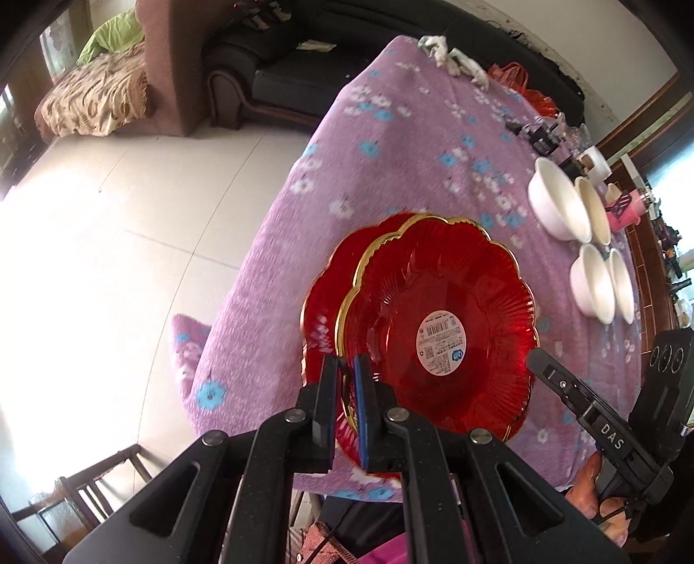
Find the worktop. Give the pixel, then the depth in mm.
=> <391, 143>, 270 millimeters
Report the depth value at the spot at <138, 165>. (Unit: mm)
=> The spot at <138, 165> sits about 947 millimeters away.
